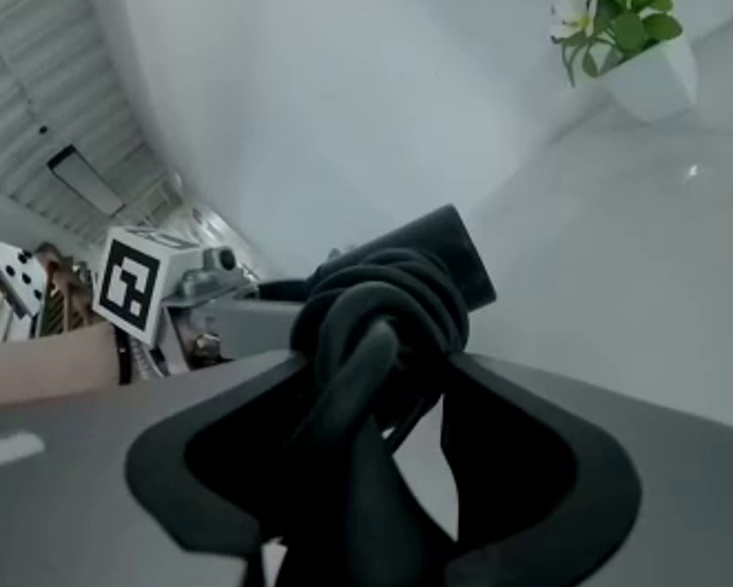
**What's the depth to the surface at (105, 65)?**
That's 1431 millimetres.

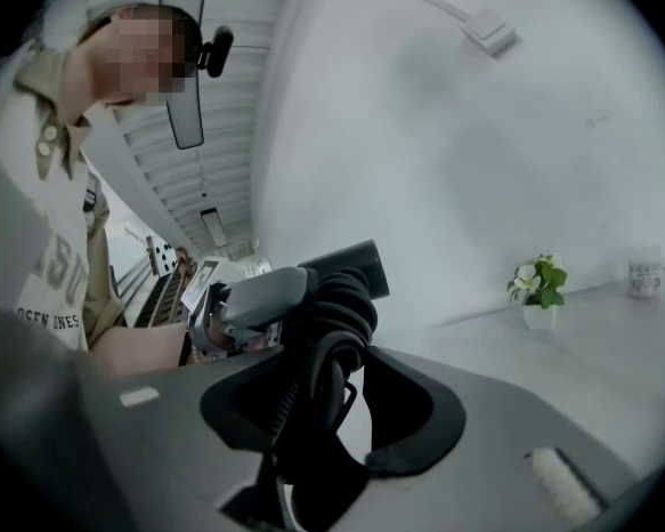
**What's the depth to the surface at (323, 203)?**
That's 852 millimetres.

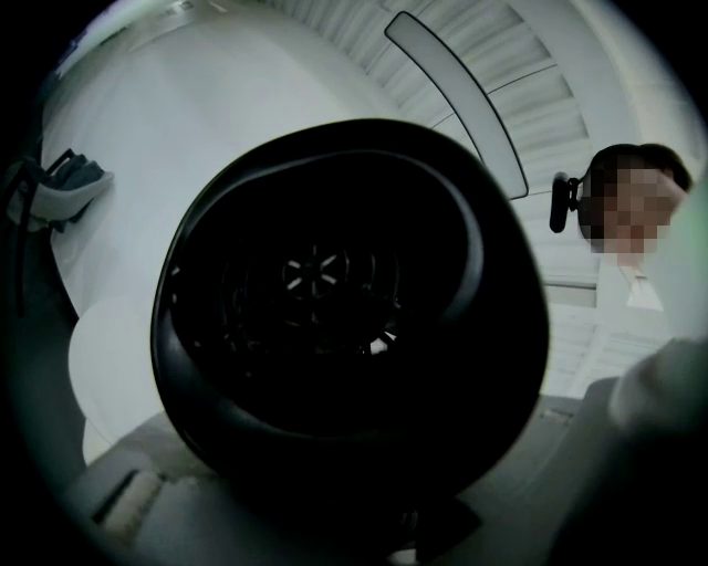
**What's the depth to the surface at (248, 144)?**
That's 569 millimetres.

